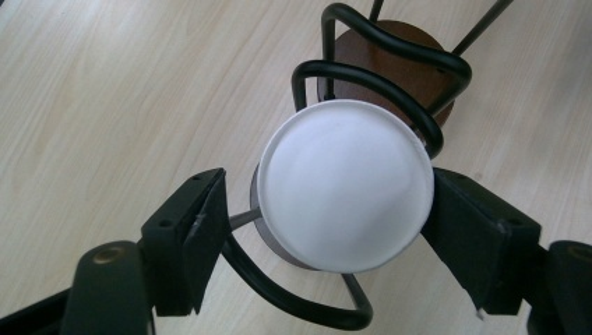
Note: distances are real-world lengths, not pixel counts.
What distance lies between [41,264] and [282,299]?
9.71 inches

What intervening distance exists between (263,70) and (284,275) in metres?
0.17

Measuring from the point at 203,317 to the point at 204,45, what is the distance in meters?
0.22

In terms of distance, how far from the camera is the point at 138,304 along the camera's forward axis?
5.1cm

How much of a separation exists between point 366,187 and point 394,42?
0.07 metres

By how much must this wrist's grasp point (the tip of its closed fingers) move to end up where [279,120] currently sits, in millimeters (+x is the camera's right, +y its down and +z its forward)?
(-23, -46, 134)

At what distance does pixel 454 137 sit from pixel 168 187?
231 mm

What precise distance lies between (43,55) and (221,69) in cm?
16.3

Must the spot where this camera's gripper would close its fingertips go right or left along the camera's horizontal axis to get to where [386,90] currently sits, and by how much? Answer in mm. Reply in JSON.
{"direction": "right", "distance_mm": 24}

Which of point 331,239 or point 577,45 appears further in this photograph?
point 577,45

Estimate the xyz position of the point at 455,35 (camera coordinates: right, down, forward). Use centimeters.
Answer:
(13.2, -11.0, 24.9)

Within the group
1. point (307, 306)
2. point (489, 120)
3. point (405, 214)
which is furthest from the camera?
point (489, 120)

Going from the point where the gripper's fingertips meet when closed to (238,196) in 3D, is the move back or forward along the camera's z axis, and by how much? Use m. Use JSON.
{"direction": "forward", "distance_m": 0.127}

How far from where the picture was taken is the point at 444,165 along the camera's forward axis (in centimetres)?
23.4

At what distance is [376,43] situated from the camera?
0.12 m

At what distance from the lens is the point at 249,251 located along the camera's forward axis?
0.766 feet

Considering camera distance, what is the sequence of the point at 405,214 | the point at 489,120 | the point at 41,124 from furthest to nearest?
the point at 41,124
the point at 489,120
the point at 405,214

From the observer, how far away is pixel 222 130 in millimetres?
249

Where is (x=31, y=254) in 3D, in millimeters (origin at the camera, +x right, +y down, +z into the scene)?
(-214, 70, 243)

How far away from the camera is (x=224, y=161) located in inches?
9.66

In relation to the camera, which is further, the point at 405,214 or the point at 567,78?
the point at 567,78

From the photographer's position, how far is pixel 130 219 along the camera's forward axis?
243 mm

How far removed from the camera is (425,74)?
0.771 feet

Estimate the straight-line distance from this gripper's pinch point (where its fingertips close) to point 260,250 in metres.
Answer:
0.14

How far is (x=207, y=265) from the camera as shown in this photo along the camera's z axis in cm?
8.0

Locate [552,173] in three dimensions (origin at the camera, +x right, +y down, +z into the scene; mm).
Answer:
(195, 5, 229)

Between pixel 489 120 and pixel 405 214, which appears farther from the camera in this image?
pixel 489 120
